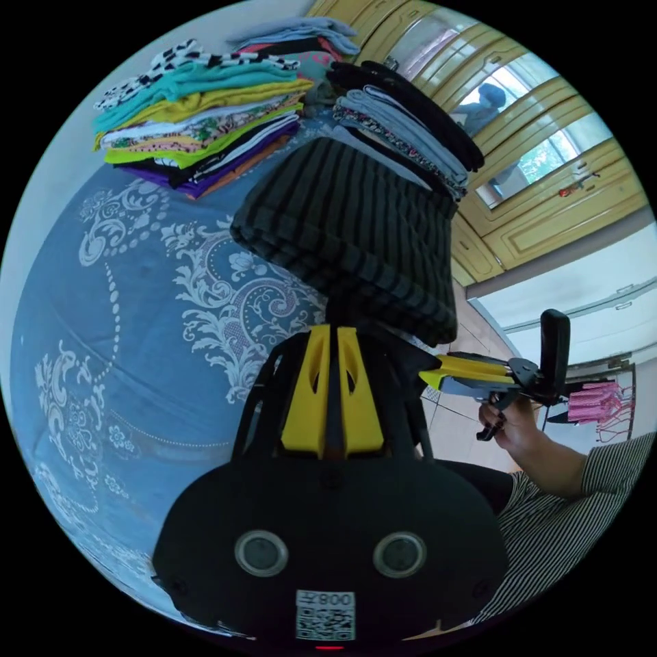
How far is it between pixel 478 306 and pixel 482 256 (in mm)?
592

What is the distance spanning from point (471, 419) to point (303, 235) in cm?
200.2

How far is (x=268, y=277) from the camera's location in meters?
0.313

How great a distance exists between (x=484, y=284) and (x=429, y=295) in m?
1.711

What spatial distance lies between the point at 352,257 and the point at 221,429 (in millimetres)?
319

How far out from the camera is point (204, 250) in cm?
28.0

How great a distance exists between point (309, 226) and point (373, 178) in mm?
262

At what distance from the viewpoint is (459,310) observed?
1.527m

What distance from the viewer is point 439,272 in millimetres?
363

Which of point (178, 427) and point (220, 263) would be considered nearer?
point (178, 427)

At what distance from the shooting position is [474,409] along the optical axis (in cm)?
142.1

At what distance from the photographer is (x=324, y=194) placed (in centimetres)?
26.9

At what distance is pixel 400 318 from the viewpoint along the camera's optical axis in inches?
12.32

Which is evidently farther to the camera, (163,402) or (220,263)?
(220,263)

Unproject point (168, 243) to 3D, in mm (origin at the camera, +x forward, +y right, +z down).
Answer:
(257, -302, -172)

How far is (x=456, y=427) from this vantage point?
1299mm

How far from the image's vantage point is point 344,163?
31.0 centimetres

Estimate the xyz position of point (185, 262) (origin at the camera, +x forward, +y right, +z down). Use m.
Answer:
(0.266, -0.253, -0.127)

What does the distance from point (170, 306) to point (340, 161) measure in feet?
1.412

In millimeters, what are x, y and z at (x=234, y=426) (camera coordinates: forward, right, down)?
(255, -148, 141)
